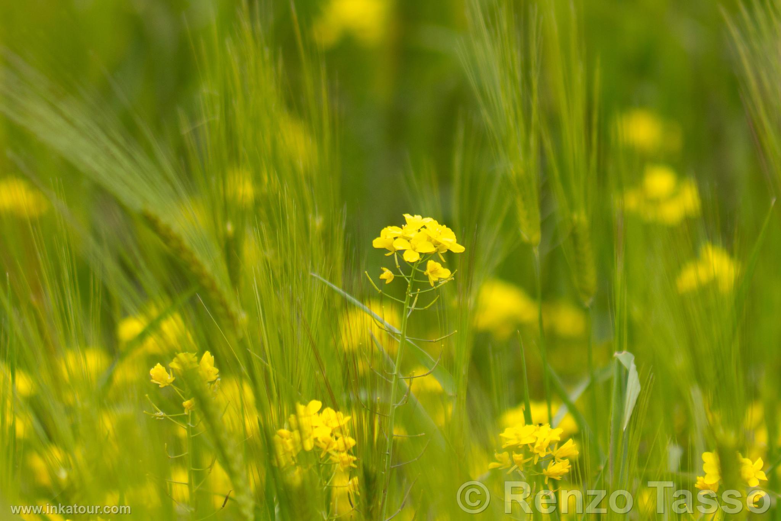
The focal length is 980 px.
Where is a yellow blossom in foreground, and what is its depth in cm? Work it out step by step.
Pixel: (418, 238)
Opposite edges: (372, 241), (463, 247)
Size in the image = √((463 - 372)² + (247 - 241)²) = 91 px
Physical size ≈ 4.2 cm
Distance = focal length × physical size / size in the image = 980 × 4.2 / 91 = 45.2 cm
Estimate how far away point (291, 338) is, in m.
0.445
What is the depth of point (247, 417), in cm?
47.3
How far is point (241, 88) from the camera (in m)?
0.512
